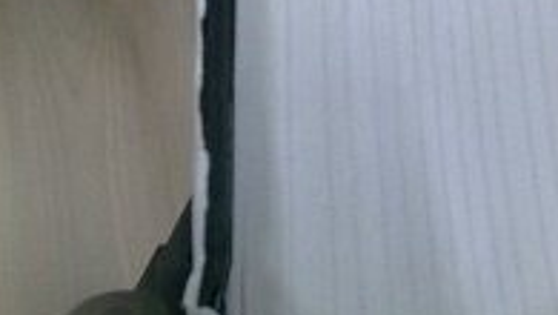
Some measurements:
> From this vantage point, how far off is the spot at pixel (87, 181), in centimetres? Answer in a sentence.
Relative to the camera, the spot at pixel (87, 181) sits at a depth of 27.7 cm.
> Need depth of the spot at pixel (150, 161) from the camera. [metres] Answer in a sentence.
Seen from the camera, the spot at pixel (150, 161) lies at a depth of 0.278 m.
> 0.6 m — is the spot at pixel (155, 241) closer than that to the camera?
Yep
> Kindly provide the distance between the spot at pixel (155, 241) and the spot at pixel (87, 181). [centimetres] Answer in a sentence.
The segment joining the spot at pixel (155, 241) and the spot at pixel (87, 181) has a length of 4.2 cm.
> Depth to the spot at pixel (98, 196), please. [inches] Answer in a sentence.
The z-distance from the camera to the spot at pixel (98, 196) is 10.8 in.
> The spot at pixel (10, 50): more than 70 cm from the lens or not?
Nope
